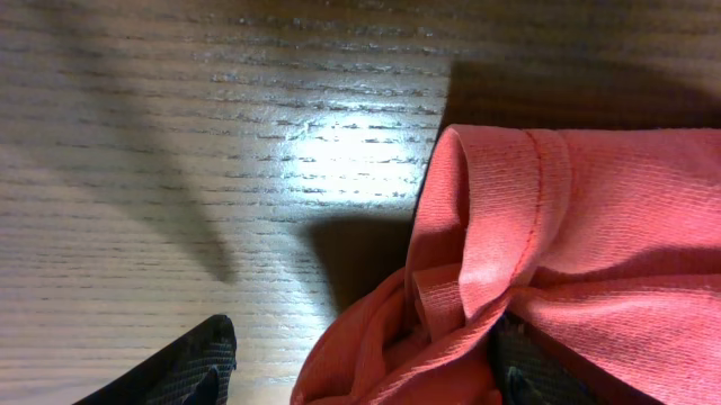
Input: How far are the tips of the gripper jaws from the red cloth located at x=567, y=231, in cm?
Output: 5.6 centimeters
